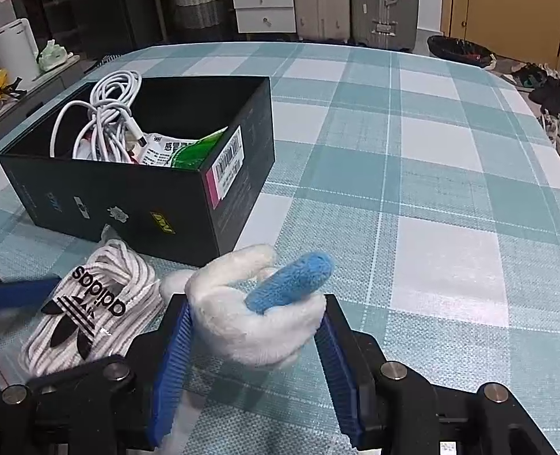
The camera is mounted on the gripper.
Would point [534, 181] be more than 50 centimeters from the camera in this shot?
no
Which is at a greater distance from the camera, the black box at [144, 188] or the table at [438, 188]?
The table is the more distant one.
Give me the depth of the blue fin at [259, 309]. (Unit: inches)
Approximately 4.1 inches.
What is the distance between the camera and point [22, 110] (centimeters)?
I'd say 78.1 centimeters.
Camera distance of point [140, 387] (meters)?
Roughly 0.071 meters from the viewpoint.
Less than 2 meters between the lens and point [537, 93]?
yes
